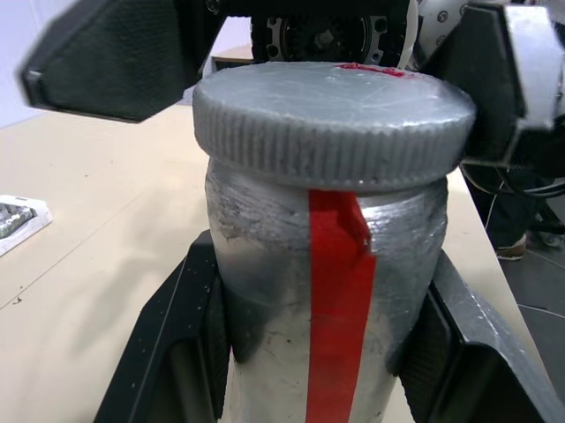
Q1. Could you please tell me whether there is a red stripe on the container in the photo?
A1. Yes, there is.

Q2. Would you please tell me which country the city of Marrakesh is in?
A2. Marrakesh is in Morocco.

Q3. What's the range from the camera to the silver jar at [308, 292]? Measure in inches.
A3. Around 2.3 inches.

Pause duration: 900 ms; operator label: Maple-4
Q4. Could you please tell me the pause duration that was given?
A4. The pause duration is 900 ms.

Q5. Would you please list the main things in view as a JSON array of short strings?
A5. ["silver container", "ridged grey lid", "red stripe", "black gripper fingers", "pale tabletop", "small silvery item with a white edge", "dark cables", "shoe"]

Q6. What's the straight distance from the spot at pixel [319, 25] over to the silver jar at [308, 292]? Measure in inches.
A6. Around 4.1 inches.

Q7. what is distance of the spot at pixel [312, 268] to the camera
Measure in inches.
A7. Around 2.2 inches.

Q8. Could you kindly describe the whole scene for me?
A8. A silver container with a ridged grey lid and a red stripe is seen close up, with black gripper fingers around it. It is above or on a pale tabletop, with a small silvery item off to the left. Dark robotic parts, cables and a grey floor can be seen in the background.

